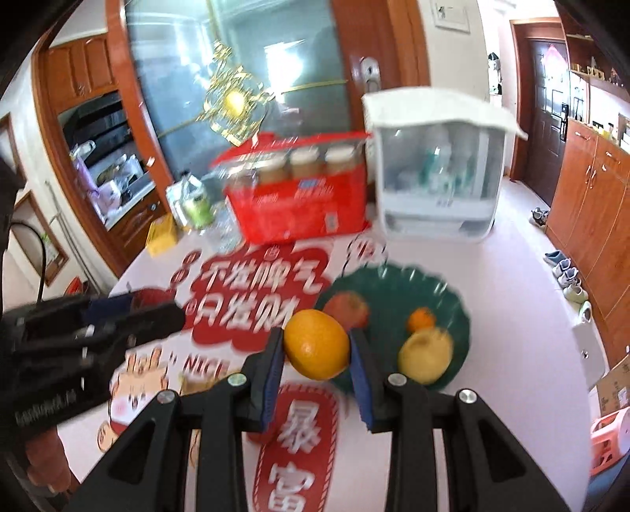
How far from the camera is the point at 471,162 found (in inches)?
13.21

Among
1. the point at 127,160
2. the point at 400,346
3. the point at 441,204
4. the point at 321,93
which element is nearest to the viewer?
the point at 400,346

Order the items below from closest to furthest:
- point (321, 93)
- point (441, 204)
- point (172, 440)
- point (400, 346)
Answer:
point (172, 440), point (400, 346), point (441, 204), point (321, 93)

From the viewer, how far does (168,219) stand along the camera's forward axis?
69.6 centimetres

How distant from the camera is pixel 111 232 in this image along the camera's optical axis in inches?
41.38

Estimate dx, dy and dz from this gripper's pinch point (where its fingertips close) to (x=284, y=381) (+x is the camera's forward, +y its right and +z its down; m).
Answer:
(0.187, -0.046, 0.120)

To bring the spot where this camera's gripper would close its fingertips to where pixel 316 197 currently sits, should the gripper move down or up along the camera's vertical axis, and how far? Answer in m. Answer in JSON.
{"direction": "up", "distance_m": 0.180}

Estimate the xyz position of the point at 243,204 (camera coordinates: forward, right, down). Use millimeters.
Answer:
(473, -150, -137)

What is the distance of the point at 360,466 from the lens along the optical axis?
0.21 meters

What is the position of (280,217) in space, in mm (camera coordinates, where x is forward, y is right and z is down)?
(492, -73, -111)

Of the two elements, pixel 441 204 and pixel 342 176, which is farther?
pixel 342 176

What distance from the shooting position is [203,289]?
0.48 m

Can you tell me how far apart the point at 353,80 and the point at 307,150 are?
227 mm

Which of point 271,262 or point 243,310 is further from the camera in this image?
point 271,262

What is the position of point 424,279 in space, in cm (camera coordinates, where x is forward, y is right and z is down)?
(37.3, 18.1, 1.5)

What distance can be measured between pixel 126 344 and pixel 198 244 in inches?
23.79

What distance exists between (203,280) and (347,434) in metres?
0.43

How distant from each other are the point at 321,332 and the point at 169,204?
31.14 inches

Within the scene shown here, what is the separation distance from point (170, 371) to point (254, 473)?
235mm

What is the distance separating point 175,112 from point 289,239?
0.54 metres

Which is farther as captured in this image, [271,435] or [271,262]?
[271,262]

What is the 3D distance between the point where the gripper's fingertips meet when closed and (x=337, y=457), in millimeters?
215

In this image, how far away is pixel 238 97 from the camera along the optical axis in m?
0.48

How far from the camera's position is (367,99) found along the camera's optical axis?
323 millimetres

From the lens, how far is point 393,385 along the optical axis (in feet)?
0.25

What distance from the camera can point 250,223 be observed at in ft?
1.67

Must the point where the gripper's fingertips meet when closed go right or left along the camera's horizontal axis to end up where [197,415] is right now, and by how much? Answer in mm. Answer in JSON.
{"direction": "left", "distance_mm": 41}
